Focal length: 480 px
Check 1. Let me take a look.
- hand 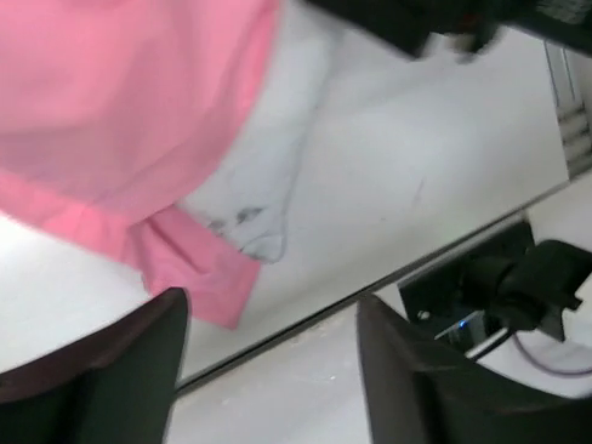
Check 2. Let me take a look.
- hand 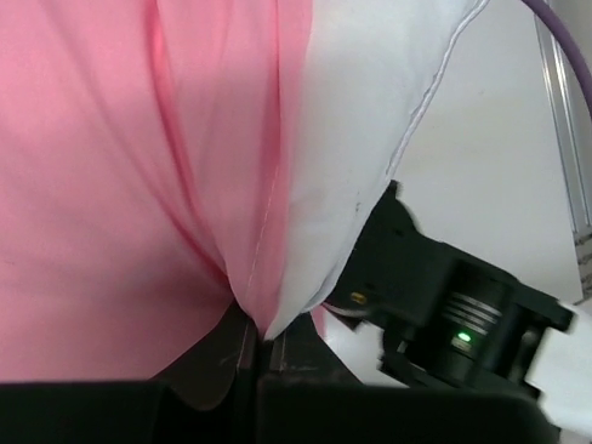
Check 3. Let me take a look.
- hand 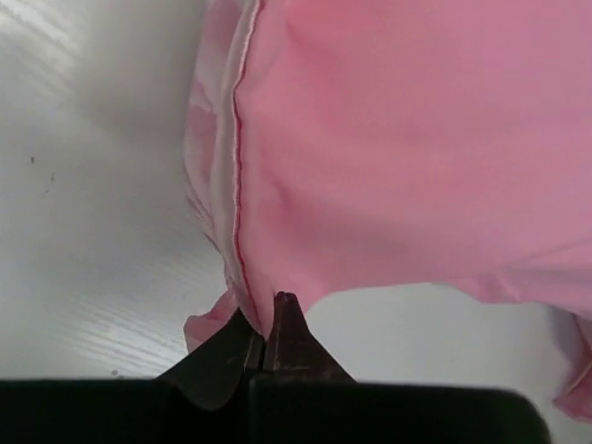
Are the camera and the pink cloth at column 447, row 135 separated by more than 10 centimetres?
Yes.
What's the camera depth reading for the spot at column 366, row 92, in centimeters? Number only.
22.4
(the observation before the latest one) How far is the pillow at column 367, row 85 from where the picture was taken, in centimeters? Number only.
15.3
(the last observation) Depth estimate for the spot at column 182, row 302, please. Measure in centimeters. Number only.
27.8
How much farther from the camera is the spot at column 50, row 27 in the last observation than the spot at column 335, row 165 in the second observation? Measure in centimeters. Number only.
6.2
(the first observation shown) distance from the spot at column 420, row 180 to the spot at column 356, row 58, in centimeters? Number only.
14.5
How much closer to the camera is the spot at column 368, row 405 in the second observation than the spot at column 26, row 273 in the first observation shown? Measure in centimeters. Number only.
34.8
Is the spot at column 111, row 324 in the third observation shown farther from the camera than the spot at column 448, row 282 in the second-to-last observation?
Yes.
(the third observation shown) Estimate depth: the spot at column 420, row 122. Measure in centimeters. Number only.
23.4
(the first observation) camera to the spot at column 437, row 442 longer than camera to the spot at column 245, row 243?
No.
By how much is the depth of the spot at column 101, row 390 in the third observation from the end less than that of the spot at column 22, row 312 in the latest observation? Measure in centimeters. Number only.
15.3
